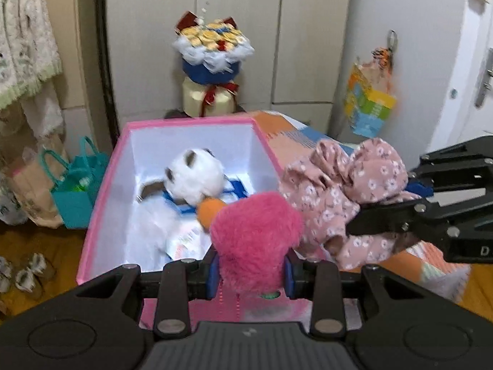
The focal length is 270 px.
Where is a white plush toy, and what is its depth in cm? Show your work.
Position in the image: (194, 177)
Endpoints: (168, 167), (199, 203)
Size in the image = √((199 - 168)² + (203 - 167)²) = 48 px
Physical size ≈ 6.2 cm
Distance = focal length · physical size / size in the image = 270 · 6.2 / 48 = 34.9 cm
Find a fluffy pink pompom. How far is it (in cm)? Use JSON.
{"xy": [254, 232], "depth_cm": 12.5}
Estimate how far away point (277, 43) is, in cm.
103.4
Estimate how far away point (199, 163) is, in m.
0.338
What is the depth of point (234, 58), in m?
0.786
